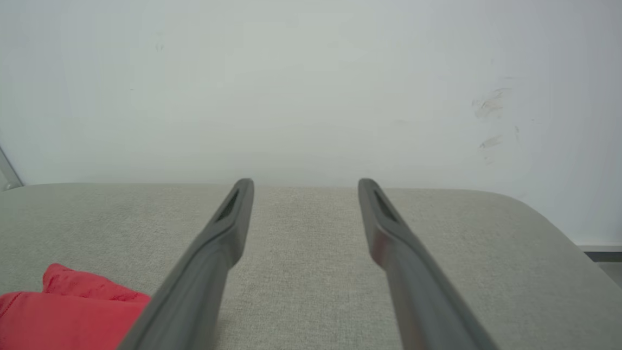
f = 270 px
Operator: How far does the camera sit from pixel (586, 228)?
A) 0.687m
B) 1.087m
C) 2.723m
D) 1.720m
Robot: A
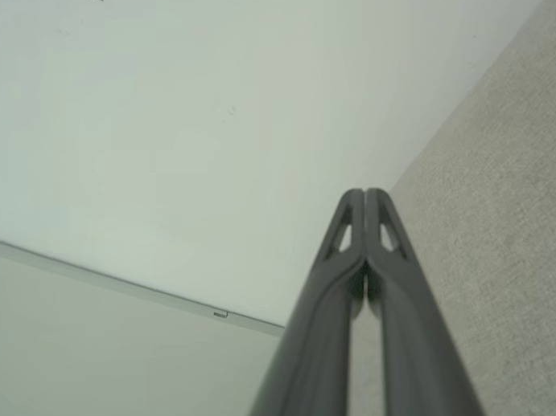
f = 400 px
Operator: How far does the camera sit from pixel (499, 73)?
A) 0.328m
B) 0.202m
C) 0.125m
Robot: A
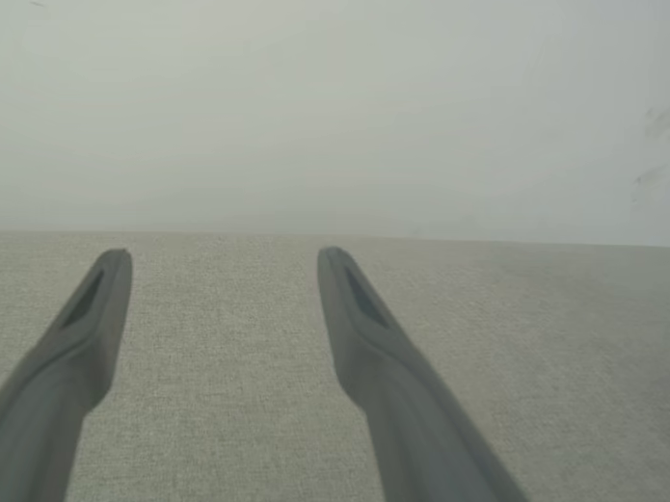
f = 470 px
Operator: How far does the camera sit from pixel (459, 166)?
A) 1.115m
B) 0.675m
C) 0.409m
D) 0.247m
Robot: B
